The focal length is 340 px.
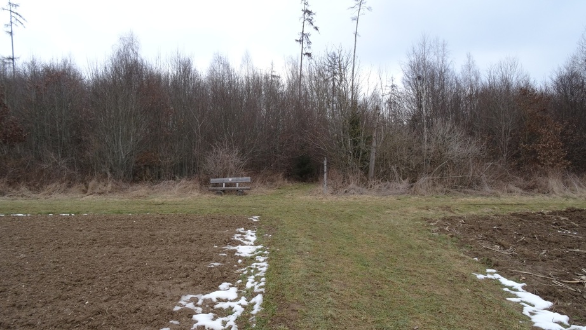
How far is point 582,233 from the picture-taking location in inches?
291

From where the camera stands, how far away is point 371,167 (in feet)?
55.6

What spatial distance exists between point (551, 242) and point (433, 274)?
3.37 m

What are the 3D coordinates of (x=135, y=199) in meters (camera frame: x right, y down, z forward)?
(-6.24, 1.39, 13.59)

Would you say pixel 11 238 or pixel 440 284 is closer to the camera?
pixel 440 284

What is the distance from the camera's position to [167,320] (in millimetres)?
3674

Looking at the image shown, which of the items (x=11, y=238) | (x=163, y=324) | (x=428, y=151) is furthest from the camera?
(x=428, y=151)

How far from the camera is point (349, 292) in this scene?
4461 millimetres

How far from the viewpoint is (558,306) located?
4148 millimetres

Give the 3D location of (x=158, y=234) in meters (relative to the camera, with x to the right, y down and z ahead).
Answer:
(-2.91, 1.50, 7.42)

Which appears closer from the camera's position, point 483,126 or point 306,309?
point 306,309

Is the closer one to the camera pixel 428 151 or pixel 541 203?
pixel 541 203

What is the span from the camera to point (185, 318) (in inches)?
148

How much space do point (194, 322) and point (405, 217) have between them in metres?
7.43

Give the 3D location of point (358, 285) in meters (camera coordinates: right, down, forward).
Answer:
(0.90, 1.66, 4.71)

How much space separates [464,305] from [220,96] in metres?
20.3

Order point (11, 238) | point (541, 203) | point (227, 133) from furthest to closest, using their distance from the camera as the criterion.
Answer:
point (227, 133)
point (541, 203)
point (11, 238)

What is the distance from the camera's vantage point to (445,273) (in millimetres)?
5328

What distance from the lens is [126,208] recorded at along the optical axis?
37.1ft

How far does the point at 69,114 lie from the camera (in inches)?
827

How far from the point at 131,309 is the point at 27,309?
1147 millimetres

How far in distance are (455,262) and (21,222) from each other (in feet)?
33.0

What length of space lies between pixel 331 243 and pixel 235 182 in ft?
34.0
